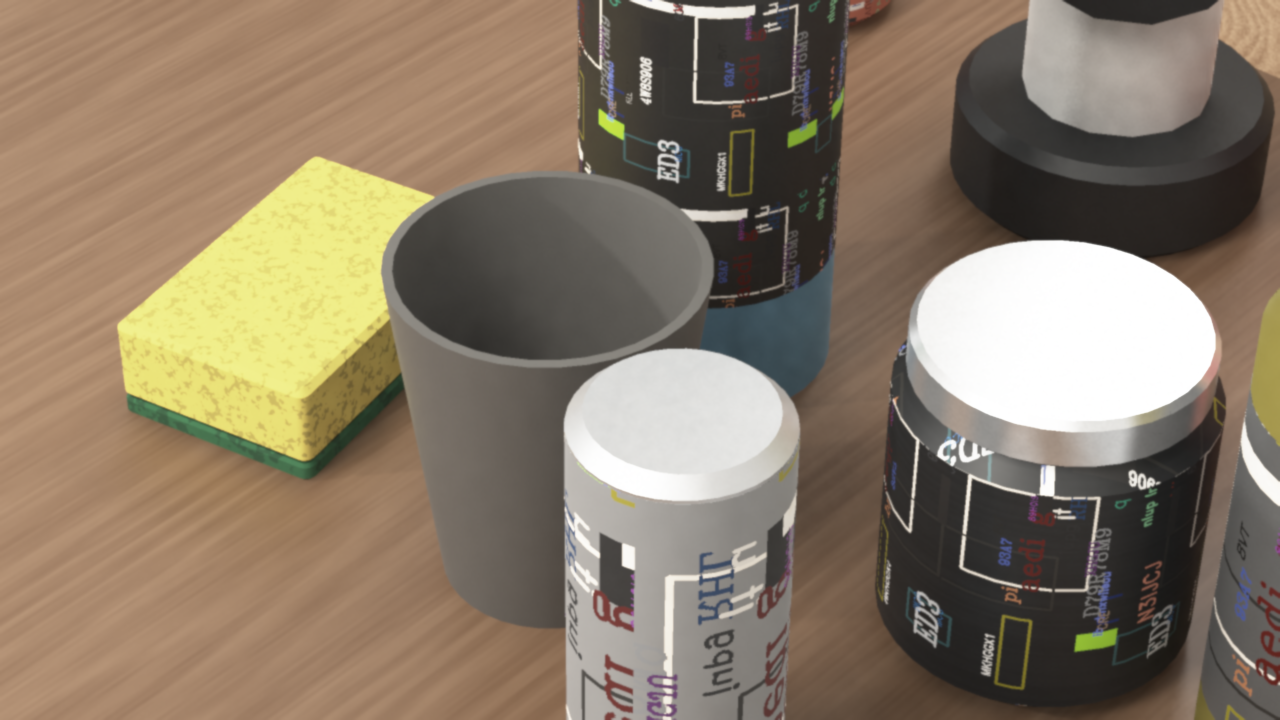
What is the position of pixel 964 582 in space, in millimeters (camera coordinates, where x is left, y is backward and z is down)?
(-83, -764, 57)

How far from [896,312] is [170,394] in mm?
223

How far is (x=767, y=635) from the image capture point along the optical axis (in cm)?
69.2

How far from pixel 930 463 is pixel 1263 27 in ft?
2.41

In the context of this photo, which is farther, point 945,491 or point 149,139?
point 149,139

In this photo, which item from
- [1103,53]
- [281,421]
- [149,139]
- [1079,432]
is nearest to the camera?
[1079,432]

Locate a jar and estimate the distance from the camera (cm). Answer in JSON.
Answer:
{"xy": [1049, 473], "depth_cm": 73.8}

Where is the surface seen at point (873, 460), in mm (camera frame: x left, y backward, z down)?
(-68, -868, 29)

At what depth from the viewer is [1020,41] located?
0.98 m

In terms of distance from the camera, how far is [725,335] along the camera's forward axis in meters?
0.86

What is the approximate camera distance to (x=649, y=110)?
2.697 feet

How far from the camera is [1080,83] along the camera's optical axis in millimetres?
933

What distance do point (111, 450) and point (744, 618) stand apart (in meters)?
0.26

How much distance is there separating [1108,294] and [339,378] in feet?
0.73

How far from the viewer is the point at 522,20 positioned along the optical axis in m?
1.06

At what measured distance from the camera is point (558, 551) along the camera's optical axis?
31.05 inches

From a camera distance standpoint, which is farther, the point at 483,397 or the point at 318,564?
the point at 318,564

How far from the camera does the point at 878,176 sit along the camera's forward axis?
3.223ft
